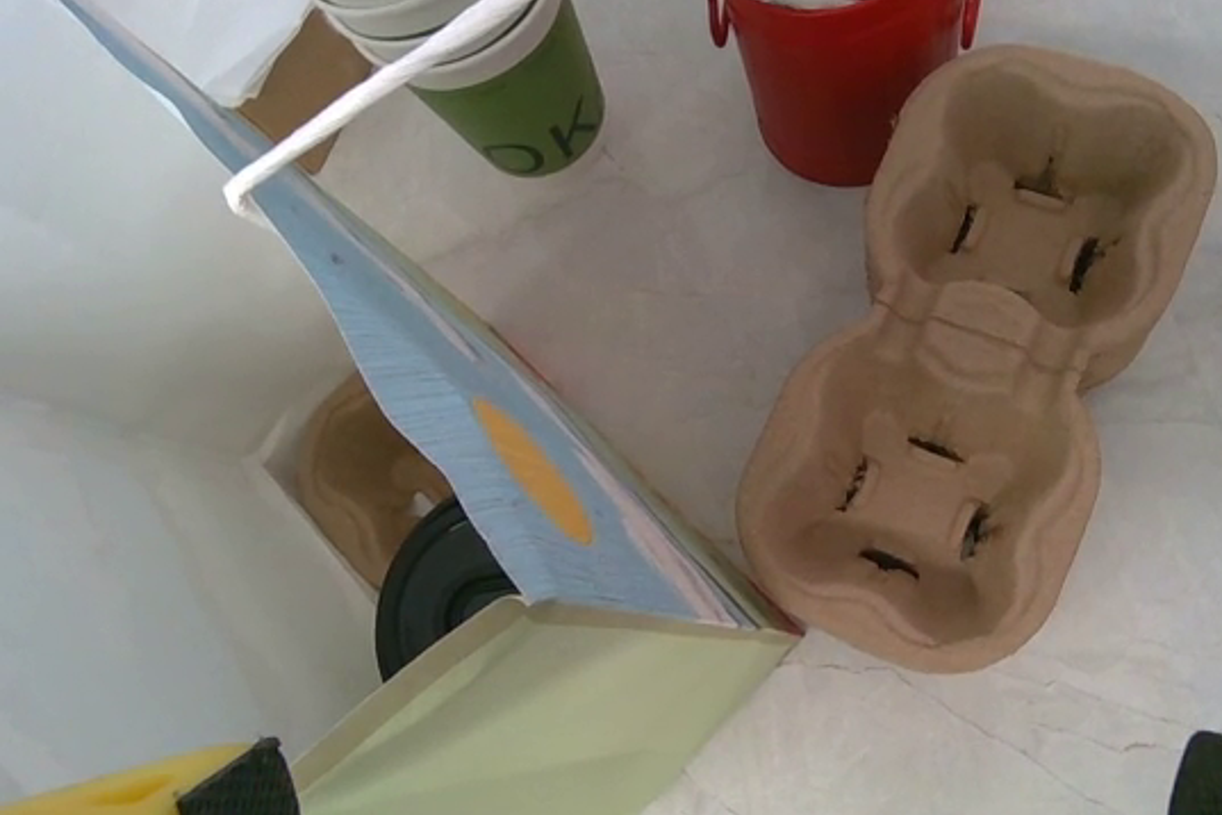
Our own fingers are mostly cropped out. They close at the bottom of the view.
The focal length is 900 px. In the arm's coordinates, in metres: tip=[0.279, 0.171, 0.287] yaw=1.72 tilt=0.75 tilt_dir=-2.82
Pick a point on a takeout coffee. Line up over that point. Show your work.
Takeout coffee: at (431, 581)
Going straight down, the gripper lands at: (842, 725)
Offset right in the image: about -0.115 m
Offset up in the image: about 0.046 m
Image right, in the arm's axes = (cos(yaw), sin(yaw)) = (cos(1.72), sin(1.72)) = (-0.149, 0.989)
Image up, in the arm's axes = (-sin(yaw), cos(yaw)) = (-0.989, -0.149)
Move = offset right * image right + offset up * image up = -0.115 * (-0.149, 0.989) + 0.046 * (-0.989, -0.149) = (-0.028, -0.121) m
Goal = tip + move = (0.279, 0.171) + (-0.028, -0.121) = (0.251, 0.050) m
Distance to move = sqrt((-0.028)^2 + (-0.121)^2) = 0.124 m
Lined up to begin with (within 0.02 m)? 0.124 >= 0.02, so no
